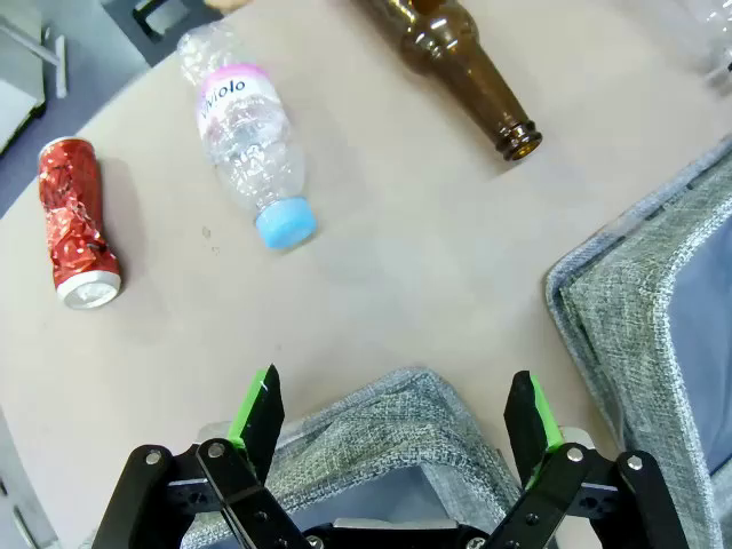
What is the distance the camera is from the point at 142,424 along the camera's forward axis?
0.268 m

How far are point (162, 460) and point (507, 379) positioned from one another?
0.195m

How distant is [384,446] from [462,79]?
0.647 feet

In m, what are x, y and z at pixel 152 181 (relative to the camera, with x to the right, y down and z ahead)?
(-0.162, -0.075, 0.281)

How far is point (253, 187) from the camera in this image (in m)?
0.227

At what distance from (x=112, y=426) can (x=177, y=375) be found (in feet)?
0.280

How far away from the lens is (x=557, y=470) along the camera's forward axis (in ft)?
0.296

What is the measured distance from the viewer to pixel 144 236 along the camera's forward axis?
10.95 inches

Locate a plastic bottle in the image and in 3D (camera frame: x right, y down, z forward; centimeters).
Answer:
[246, 150], at (-6.9, -7.5, 22.6)

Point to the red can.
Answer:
(74, 223)

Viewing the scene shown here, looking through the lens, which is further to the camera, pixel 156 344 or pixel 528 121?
pixel 156 344

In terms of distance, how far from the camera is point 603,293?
0.527 ft

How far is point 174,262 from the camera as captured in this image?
0.892ft

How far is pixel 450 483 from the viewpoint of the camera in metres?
0.205

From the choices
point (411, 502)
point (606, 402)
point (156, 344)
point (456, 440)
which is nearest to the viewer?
point (456, 440)

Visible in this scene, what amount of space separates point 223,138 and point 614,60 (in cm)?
27.6

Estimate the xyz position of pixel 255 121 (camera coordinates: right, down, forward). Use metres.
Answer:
(-0.065, -0.093, 0.225)

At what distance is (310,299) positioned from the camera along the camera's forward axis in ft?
0.832

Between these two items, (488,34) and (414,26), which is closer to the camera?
(414,26)
